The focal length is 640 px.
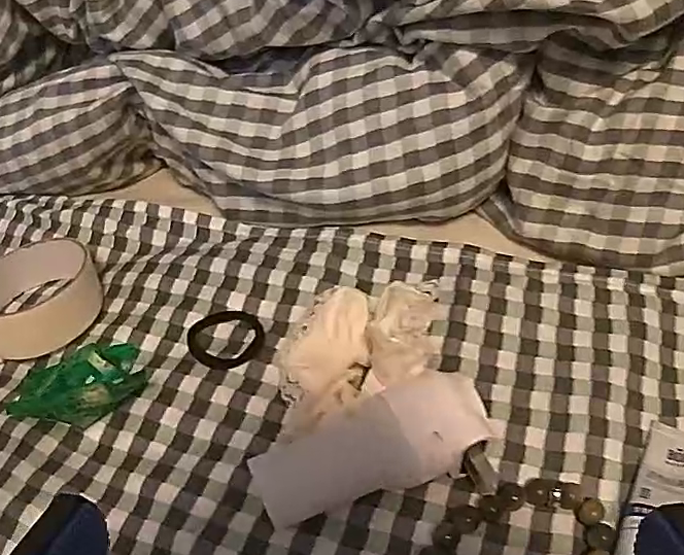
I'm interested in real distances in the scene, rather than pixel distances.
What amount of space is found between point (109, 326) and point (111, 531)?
0.132 metres

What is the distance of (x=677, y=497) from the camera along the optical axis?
9.35 inches

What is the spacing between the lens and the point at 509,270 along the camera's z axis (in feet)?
1.147

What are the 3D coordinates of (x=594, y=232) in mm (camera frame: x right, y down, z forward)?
(144, -27, 345)

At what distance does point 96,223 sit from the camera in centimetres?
41.0

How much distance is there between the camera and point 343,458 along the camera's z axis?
0.252 meters

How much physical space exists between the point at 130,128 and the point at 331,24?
16.5cm

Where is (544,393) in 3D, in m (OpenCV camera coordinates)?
(0.098, 0.056, 0.296)

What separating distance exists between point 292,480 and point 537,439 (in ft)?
0.378

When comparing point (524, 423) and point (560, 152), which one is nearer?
point (524, 423)

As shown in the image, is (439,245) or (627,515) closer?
(627,515)

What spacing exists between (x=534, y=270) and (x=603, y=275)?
0.040 m

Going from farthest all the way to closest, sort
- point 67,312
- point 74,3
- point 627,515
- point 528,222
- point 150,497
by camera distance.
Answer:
1. point 74,3
2. point 528,222
3. point 67,312
4. point 150,497
5. point 627,515

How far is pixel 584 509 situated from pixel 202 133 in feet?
0.986

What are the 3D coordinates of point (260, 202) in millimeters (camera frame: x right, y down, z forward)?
(-53, -48, 406)

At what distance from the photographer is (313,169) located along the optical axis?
1.255ft

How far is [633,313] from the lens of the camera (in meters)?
0.316

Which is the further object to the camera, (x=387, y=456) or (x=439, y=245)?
(x=439, y=245)

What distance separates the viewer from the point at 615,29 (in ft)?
0.939

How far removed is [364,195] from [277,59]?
120mm

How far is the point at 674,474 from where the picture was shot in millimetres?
250

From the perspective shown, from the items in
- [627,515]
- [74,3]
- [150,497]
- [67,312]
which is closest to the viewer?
[627,515]

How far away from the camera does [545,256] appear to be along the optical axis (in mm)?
373
